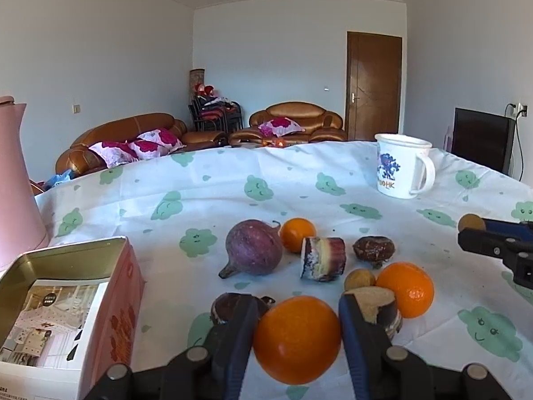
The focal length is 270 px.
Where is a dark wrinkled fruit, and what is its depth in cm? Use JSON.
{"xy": [375, 250], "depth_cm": 24.6}
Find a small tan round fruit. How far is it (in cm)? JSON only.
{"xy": [360, 277], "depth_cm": 20.7}
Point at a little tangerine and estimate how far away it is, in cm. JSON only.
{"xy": [296, 341], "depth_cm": 9.6}
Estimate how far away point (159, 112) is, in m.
3.245
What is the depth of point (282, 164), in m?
0.460
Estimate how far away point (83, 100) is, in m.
1.918
